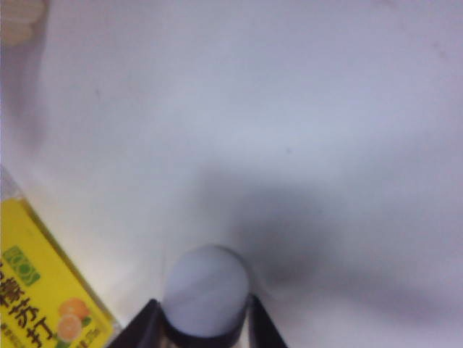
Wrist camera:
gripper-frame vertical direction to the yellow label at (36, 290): Down.
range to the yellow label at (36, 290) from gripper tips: 9.7cm.
